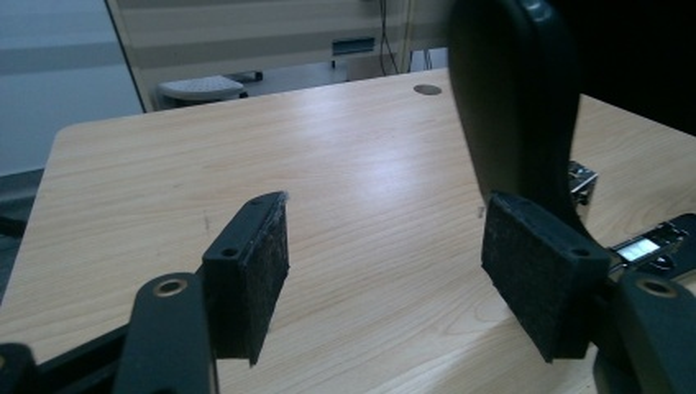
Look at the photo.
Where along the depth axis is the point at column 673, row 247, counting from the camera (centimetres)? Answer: 26.9 centimetres
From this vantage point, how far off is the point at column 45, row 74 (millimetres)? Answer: 1139 millimetres
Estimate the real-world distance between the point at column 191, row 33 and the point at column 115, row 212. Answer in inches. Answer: 47.6 inches
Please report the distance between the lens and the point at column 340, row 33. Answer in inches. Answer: 62.7 inches
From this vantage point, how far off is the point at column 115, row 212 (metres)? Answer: 0.343 metres
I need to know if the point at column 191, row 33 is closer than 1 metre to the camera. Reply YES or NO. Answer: NO
